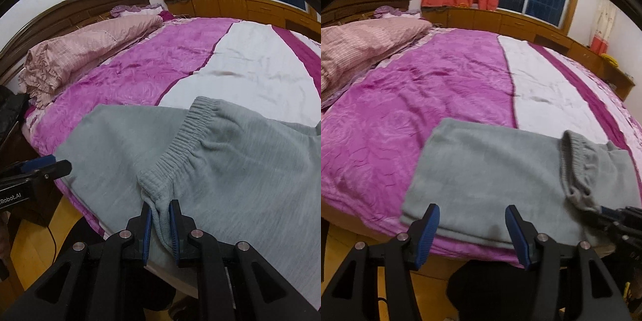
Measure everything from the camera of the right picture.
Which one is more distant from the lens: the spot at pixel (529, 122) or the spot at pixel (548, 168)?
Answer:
As for the spot at pixel (529, 122) and the spot at pixel (548, 168), the farther away is the spot at pixel (529, 122).
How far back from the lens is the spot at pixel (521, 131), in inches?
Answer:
By my estimate, the spot at pixel (521, 131) is 8.5 inches from the camera.
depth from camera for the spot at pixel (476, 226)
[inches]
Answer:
From where the picture was taken, the spot at pixel (476, 226) is about 5.1 inches away.
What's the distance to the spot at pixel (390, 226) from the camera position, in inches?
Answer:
By my estimate, the spot at pixel (390, 226) is 4.9 inches from the camera.
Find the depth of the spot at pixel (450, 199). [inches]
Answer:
The range from the camera to the spot at pixel (450, 199) is 5.5 inches.
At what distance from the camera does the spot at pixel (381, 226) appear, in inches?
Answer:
The spot at pixel (381, 226) sits 4.9 inches from the camera.
